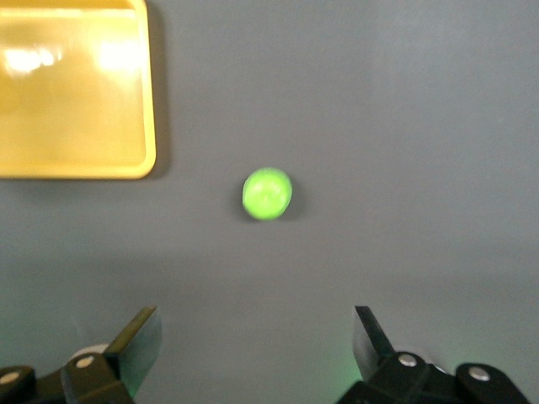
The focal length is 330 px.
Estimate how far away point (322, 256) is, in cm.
54.3
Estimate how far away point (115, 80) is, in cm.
49.0
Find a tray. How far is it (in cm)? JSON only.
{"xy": [67, 93], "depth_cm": 49.5}
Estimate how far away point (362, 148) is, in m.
0.505
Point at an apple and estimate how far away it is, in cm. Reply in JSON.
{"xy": [268, 193], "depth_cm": 45.6}
